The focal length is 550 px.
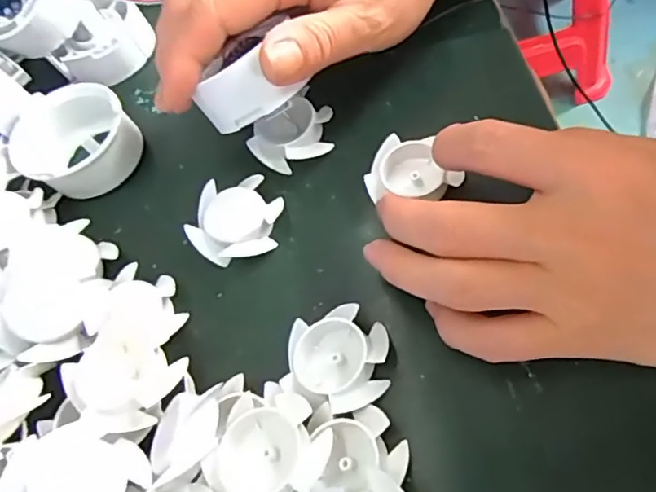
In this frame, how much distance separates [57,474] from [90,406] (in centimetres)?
2.4

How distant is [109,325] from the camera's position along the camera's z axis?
23.9 cm

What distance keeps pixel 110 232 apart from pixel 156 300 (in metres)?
0.052

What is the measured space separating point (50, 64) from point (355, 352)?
23.2cm

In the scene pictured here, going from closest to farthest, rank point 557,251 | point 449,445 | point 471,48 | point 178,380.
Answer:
point 557,251 < point 449,445 < point 178,380 < point 471,48

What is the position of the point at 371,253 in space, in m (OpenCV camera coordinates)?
(0.018, 0.003, 0.213)

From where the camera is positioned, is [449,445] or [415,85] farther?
[415,85]

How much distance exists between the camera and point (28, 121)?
0.976 feet

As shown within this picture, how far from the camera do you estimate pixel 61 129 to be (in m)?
0.306

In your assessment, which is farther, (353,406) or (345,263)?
(345,263)

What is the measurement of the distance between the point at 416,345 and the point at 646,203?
0.319 ft

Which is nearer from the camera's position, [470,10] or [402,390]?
[402,390]

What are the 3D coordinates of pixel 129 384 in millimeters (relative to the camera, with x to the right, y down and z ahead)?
(-72, 52, 223)

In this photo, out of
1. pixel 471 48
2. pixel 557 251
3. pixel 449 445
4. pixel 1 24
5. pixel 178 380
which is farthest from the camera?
pixel 1 24

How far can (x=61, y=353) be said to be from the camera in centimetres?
23.7

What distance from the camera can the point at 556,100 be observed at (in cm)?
109.5

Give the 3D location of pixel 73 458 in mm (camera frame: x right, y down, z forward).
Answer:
(-82, 70, 201)

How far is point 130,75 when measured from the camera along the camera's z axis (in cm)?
32.6

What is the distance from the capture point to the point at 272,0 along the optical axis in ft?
0.733

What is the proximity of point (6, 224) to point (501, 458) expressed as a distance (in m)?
0.226

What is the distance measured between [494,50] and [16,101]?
0.766 feet

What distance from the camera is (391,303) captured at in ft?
0.728

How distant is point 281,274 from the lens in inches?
9.67
